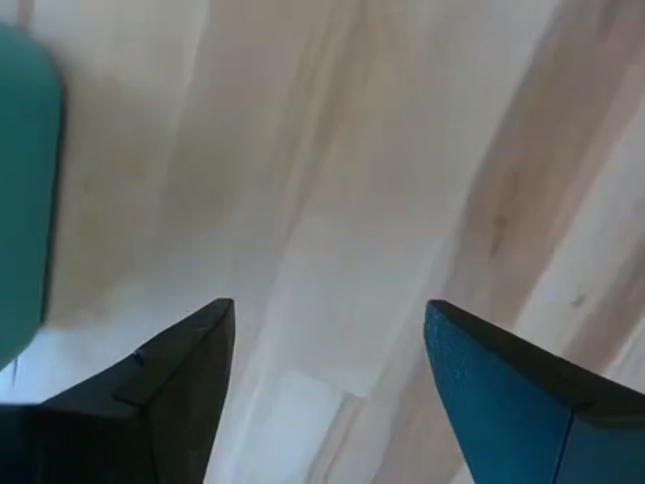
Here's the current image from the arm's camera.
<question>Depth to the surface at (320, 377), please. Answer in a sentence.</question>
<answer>From the viewpoint of this photo, the surface at (320, 377) is 0.221 m away.</answer>
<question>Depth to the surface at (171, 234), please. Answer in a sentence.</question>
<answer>From the viewpoint of this photo, the surface at (171, 234) is 0.217 m away.</answer>
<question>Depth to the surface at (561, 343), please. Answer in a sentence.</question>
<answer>From the viewpoint of this photo, the surface at (561, 343) is 0.197 m away.</answer>
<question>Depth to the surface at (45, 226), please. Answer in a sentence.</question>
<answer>From the viewpoint of this photo, the surface at (45, 226) is 0.218 m away.</answer>
